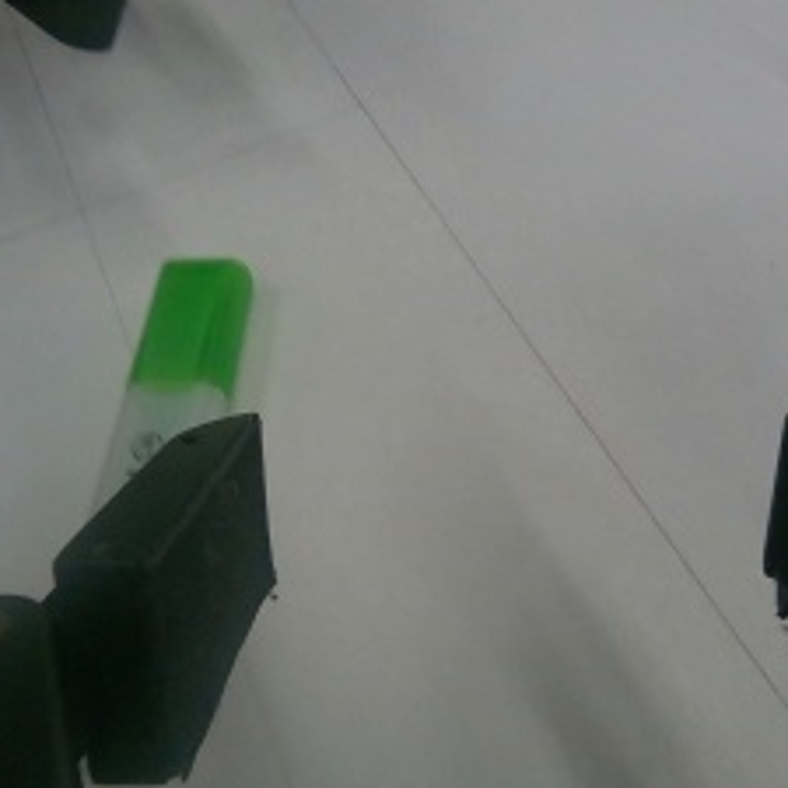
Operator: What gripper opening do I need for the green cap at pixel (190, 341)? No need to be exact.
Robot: Around 2 centimetres
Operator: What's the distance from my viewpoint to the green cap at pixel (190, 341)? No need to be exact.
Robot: Around 18 centimetres
